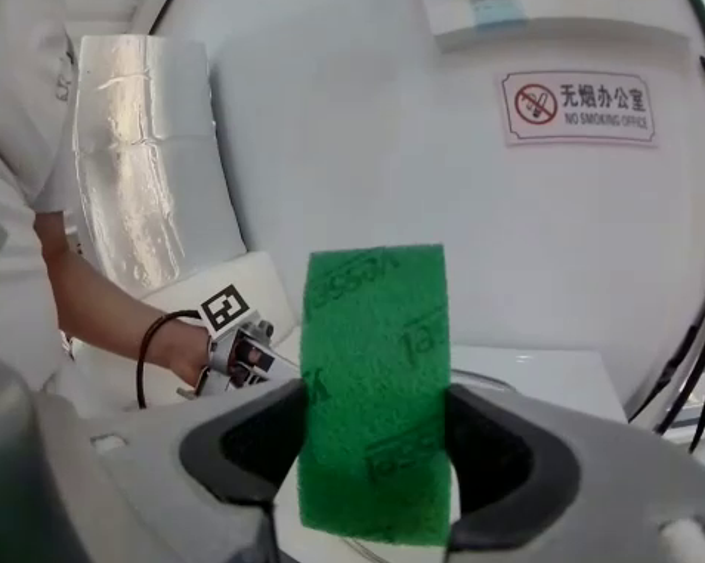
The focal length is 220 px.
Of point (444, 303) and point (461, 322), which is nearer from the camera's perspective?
point (444, 303)

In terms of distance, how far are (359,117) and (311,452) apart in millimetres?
472

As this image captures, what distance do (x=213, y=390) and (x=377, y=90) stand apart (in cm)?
52.5

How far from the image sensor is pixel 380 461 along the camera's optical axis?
3.62 inches

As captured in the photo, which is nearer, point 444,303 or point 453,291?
point 444,303

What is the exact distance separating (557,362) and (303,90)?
0.747 meters

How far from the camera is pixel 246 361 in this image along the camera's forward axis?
254 mm

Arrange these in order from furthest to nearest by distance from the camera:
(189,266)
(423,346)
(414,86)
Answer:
(189,266) > (414,86) > (423,346)

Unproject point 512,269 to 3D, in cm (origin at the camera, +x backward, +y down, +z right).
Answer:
(-32.6, -1.8, 27.3)

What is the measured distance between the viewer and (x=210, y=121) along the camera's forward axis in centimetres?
49.5

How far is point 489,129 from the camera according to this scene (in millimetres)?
260

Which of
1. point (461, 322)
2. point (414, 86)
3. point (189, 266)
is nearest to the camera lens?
point (414, 86)

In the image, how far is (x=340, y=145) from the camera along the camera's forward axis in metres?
0.399

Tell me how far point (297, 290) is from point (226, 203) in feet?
1.063

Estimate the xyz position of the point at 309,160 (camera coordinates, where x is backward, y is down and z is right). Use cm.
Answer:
(-44.6, -26.3, -9.7)

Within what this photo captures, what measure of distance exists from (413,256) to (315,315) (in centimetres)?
5.8

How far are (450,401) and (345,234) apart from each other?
42.2 cm

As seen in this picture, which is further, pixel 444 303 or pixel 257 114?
pixel 257 114

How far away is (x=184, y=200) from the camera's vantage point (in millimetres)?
479

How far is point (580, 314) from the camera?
0.274 meters

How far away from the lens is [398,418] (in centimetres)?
9.5

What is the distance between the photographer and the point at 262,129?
0.474m

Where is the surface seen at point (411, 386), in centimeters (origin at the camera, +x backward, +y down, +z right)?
(-9.7, 4.9, 2.7)
